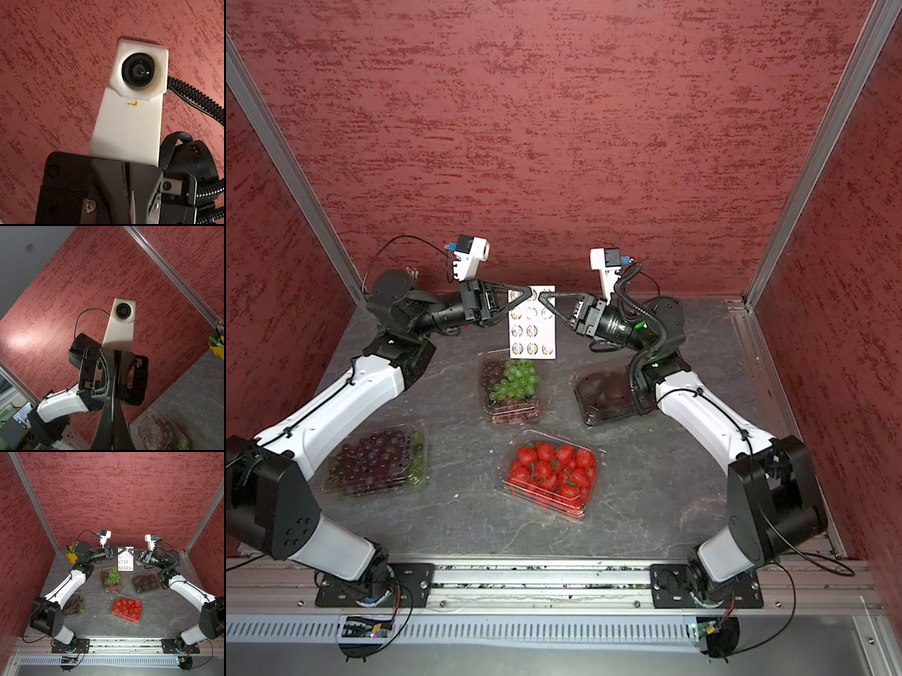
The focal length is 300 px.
the spot at pixel <217, 38> distance from lens (centimeters):
68.6
the spot at pixel <148, 173> depth value (centimeters):
17.2
depth to the spot at pixel <219, 71> (centimeters):
70.1
the spot at pixel <61, 209> depth from viewpoint (centimeters):
19.2
lens-to-spot at pixel <42, 115> distance (centimeters):
73.7
the spot at pixel <79, 56> depth estimate (centimeters):
70.5
the spot at pixel <199, 69> camera distance (centimeters):
70.2
